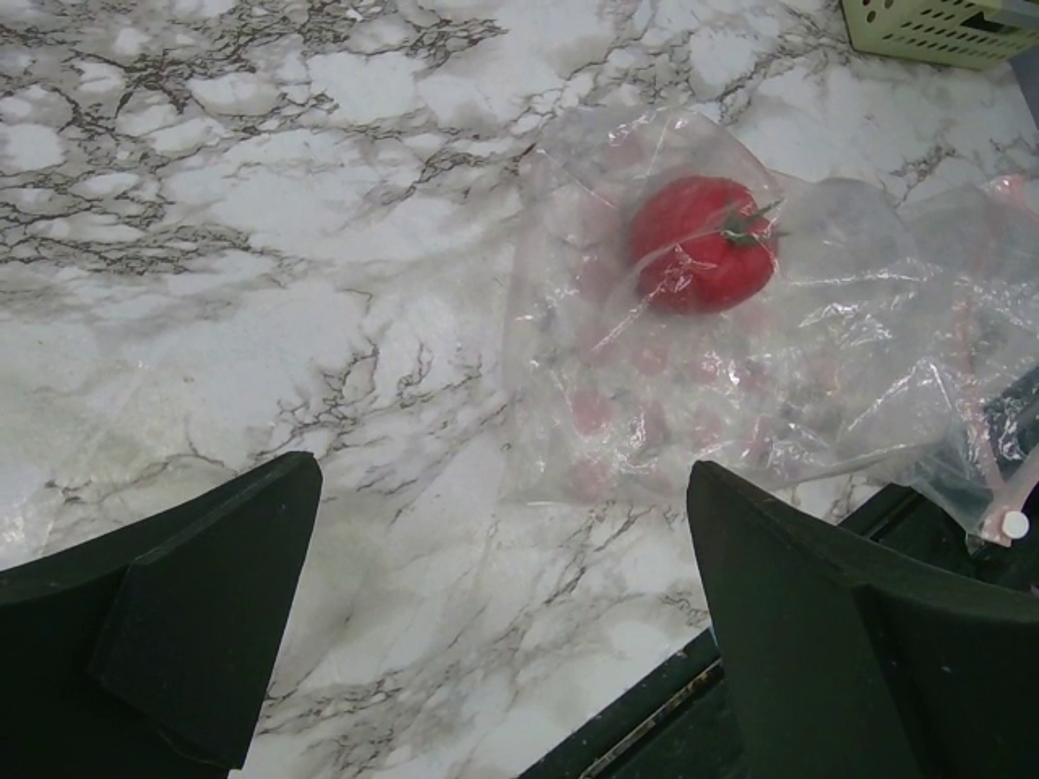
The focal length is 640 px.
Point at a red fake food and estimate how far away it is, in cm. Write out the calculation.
Position in the image: (702, 228)
Endpoints: (630, 253), (770, 234)
Apparent span = sqrt((770 - 630)^2 + (253 - 234)^2) = 141 px
Actual span ≈ 7.6 cm
Distance from the camera = focal length * actual span / apparent span = 640 * 7.6 / 141 = 34.5 cm
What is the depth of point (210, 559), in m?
0.098
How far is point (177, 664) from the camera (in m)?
0.089
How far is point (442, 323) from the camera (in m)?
0.335
